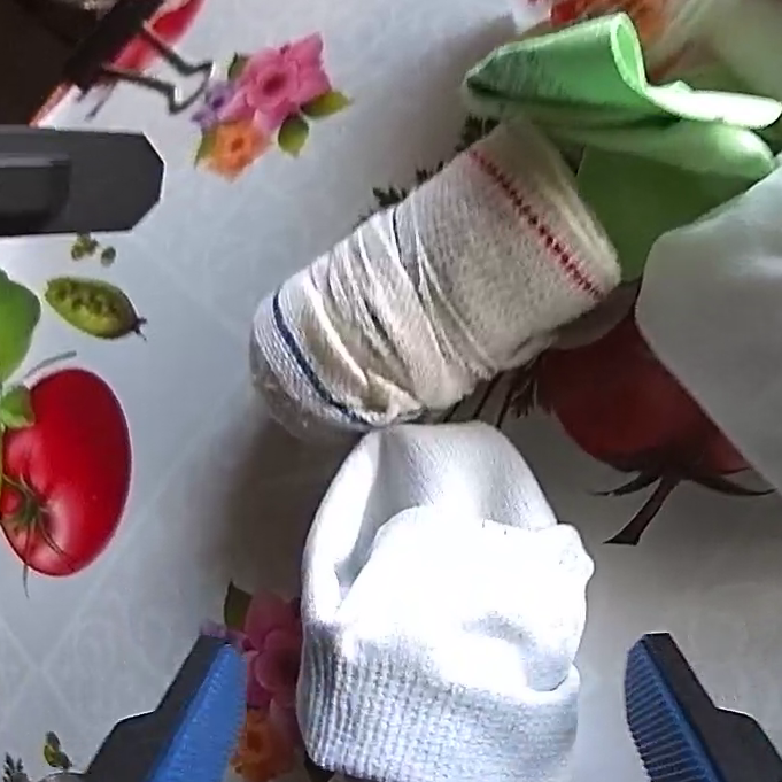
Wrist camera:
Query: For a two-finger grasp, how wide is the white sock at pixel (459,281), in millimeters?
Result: About 40 mm, judging by the image.
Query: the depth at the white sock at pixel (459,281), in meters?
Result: 0.126 m from the camera.
